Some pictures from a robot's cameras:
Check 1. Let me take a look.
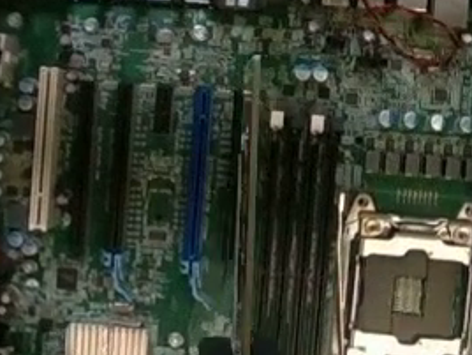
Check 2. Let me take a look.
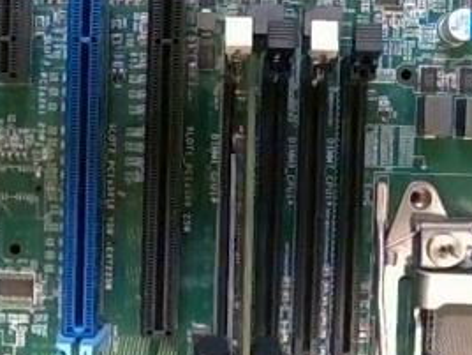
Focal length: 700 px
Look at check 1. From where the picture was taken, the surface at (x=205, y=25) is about 367 mm away.
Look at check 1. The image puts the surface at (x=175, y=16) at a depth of 367 mm.
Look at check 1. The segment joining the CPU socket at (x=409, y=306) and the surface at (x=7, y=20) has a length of 262 mm.
